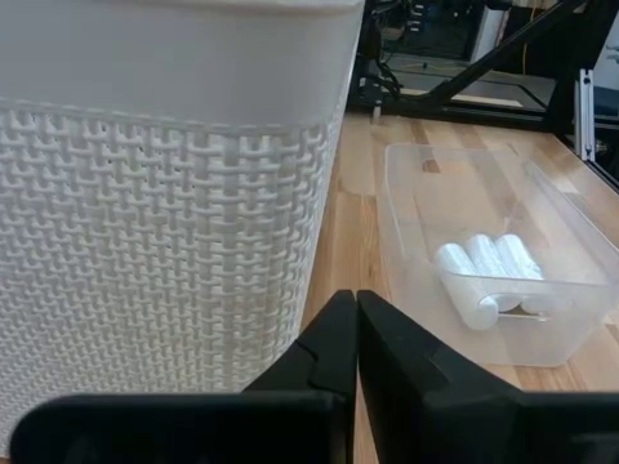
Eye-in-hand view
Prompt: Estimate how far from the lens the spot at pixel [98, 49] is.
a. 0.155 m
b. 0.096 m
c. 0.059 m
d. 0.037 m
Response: b. 0.096 m

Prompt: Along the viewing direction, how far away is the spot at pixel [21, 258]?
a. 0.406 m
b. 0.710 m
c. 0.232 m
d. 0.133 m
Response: d. 0.133 m

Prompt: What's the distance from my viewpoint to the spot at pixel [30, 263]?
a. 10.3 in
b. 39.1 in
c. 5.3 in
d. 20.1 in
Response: c. 5.3 in

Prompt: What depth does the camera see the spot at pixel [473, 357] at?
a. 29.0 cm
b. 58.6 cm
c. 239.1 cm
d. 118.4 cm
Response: a. 29.0 cm

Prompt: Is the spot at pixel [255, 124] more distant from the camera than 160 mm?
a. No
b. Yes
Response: a. No

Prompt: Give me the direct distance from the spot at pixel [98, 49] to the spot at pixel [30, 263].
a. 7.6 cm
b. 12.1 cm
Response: a. 7.6 cm

